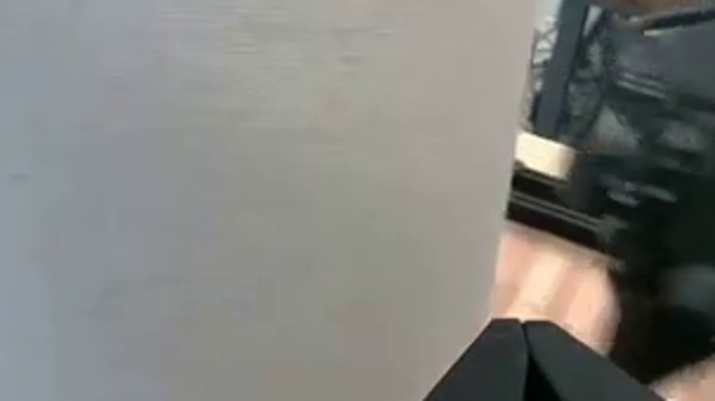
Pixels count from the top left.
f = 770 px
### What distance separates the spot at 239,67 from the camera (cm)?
Approximately 12.8 centimeters

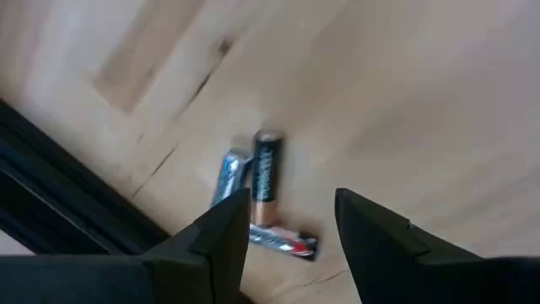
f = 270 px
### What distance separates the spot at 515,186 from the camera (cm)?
Approximately 11.4 centimeters

